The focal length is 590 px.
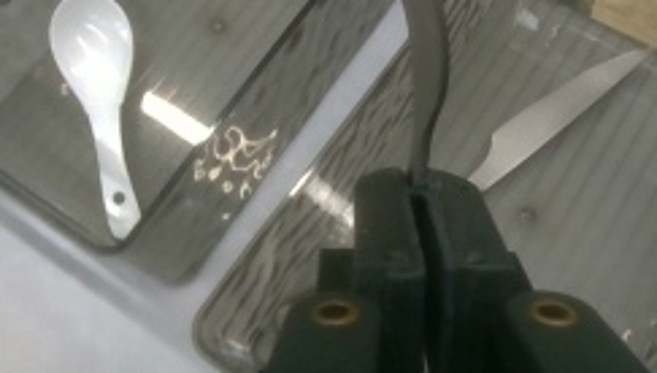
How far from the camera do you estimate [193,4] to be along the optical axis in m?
0.34

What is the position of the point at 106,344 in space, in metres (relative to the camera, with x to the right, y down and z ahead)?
(-0.103, 0.074, 0.280)

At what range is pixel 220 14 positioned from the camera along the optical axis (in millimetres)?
333

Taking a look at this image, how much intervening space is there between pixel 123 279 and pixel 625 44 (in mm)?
287

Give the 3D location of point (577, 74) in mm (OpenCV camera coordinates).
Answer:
(132, -60, 304)

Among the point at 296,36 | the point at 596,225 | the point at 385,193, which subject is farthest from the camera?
the point at 596,225

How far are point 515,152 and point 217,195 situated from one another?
0.471ft

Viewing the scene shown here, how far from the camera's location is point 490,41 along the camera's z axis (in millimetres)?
313

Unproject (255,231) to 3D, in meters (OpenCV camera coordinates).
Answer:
(-0.035, 0.022, 0.291)

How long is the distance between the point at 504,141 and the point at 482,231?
0.21m

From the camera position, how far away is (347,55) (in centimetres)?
30.8

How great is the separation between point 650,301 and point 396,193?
22.2cm

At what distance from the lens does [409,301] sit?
7.5cm

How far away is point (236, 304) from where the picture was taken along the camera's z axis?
20.9cm

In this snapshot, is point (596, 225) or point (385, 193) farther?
point (596, 225)

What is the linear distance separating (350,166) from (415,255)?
0.560ft

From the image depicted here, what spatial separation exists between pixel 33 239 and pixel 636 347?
292 mm

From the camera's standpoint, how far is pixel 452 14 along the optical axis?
0.26m

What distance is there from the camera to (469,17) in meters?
0.29

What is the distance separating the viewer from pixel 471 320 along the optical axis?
7.5 cm

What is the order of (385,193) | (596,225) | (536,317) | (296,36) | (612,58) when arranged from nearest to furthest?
1. (536,317)
2. (385,193)
3. (296,36)
4. (596,225)
5. (612,58)

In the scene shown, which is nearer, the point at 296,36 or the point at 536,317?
the point at 536,317

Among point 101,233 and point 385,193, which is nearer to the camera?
point 385,193
